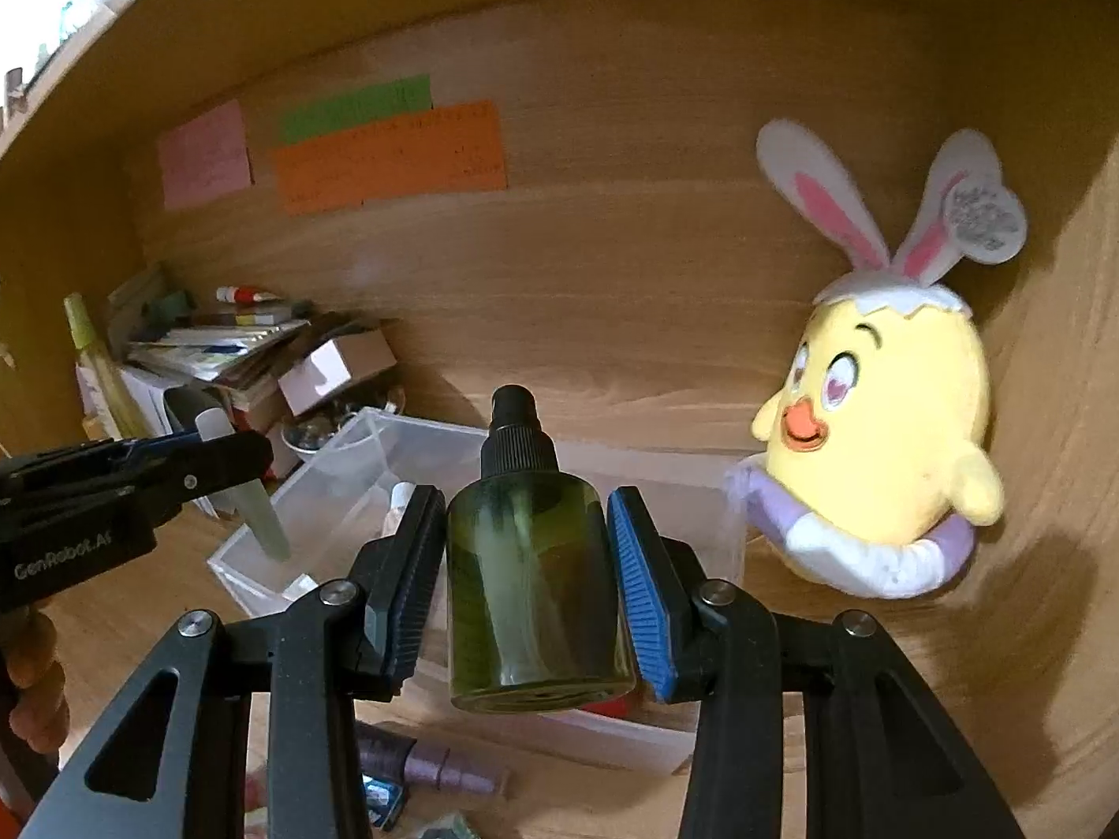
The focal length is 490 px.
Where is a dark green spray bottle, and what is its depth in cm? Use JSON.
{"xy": [537, 635], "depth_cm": 8.5}
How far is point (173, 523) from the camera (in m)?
0.35
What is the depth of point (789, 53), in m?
0.22
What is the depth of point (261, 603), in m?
0.21
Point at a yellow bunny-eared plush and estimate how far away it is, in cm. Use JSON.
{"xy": [874, 428], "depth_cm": 18.3}
